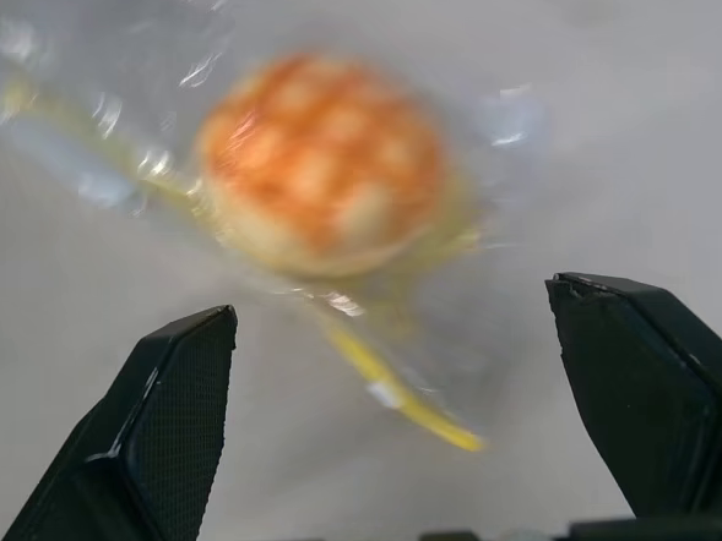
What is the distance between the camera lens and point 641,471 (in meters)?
0.07

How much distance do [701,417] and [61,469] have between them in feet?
0.26

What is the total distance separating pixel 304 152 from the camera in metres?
0.14

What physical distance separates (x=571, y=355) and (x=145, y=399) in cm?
7.5

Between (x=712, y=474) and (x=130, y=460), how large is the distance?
0.237 feet

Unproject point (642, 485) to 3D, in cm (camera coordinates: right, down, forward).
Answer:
(4.1, 3.1, 7.0)

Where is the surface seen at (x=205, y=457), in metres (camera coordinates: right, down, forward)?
(-0.026, 0.032, 0.081)

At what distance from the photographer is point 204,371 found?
0.08m

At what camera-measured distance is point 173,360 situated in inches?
2.80

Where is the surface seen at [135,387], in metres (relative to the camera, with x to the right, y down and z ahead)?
(-0.031, 0.016, 0.066)

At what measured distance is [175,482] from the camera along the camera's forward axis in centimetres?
6.9

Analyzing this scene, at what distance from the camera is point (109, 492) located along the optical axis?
58 millimetres

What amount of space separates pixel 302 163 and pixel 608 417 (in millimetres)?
100

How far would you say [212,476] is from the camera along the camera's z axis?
8.4 cm

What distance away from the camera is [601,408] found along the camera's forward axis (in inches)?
3.19

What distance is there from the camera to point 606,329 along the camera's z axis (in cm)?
7.8

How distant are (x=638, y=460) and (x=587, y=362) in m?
0.02
